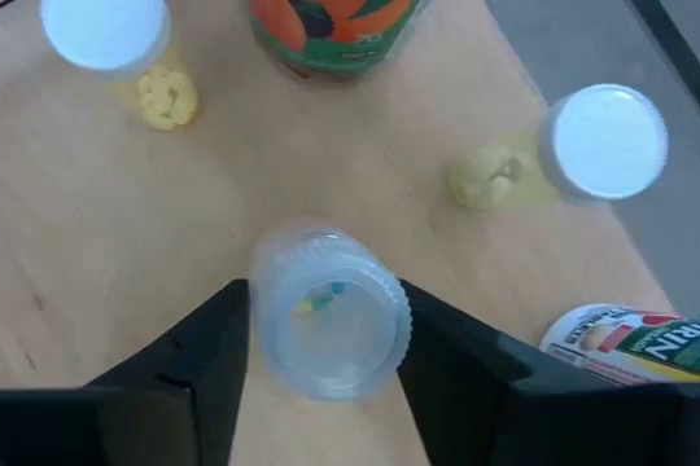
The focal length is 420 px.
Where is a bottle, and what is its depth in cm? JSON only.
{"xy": [591, 157], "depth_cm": 9.4}
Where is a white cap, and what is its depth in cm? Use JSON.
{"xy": [106, 34], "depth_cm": 9.1}
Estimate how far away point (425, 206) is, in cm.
15.4
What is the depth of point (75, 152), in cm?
14.9
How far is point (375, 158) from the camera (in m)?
0.154
